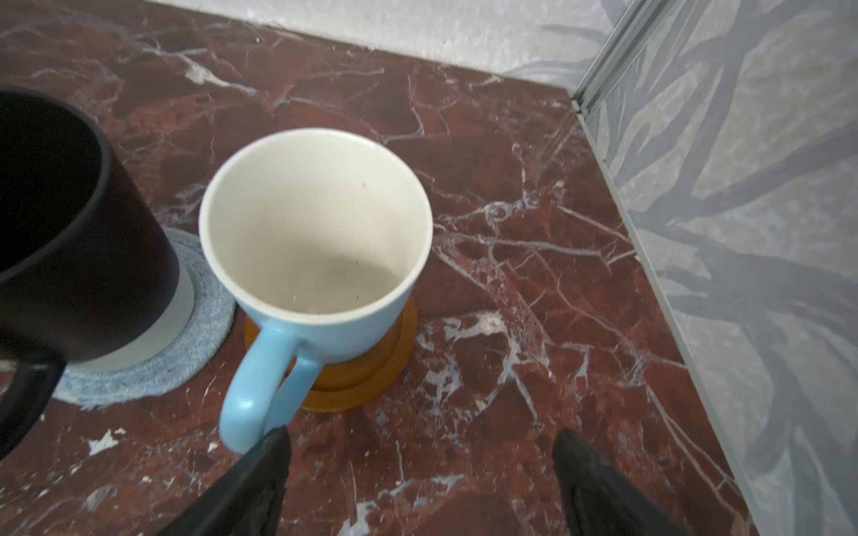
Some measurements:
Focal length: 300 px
1. Does the light blue cup appear on the left or right relative to the tool tip?
left
2. Sideways and up-down adjustment to point the claw at the black mug?
4.6 inches left and 1.8 inches up
3. Would the gripper still be short of the light blue cup after advancing 6.3 inches in the direction it points?
nope
